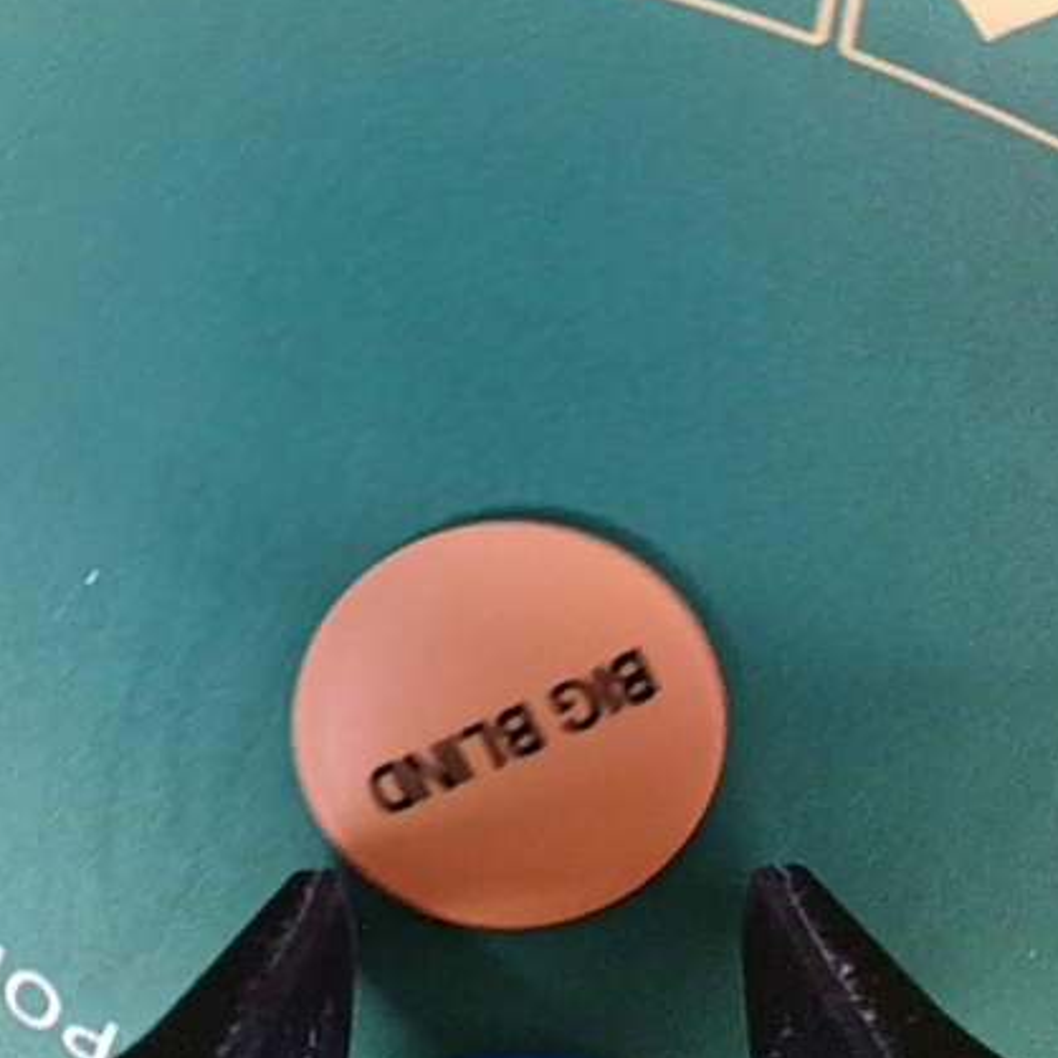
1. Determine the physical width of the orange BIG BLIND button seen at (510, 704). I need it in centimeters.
Maybe 4.9cm.
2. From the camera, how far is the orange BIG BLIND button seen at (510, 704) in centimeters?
Around 9.3cm.
